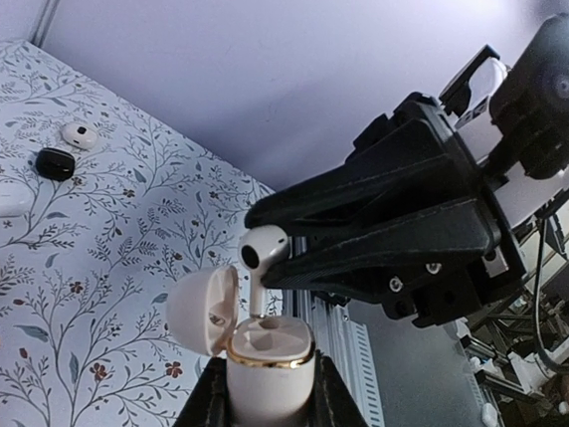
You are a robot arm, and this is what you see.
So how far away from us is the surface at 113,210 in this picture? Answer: Depth: 39 centimetres.
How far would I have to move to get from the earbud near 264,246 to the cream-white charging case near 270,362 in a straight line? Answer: Somewhere around 4 centimetres.
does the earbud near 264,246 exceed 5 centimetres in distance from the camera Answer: Yes
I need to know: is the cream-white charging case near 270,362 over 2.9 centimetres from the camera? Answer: Yes
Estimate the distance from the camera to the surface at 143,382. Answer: Depth: 26 centimetres.
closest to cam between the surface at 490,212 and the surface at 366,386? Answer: Looks like the surface at 490,212.
